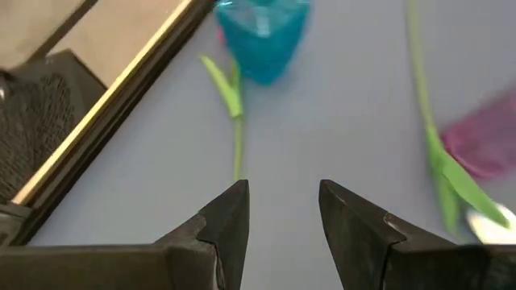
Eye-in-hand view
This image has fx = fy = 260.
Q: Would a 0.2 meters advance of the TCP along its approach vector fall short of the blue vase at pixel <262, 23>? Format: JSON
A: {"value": false}
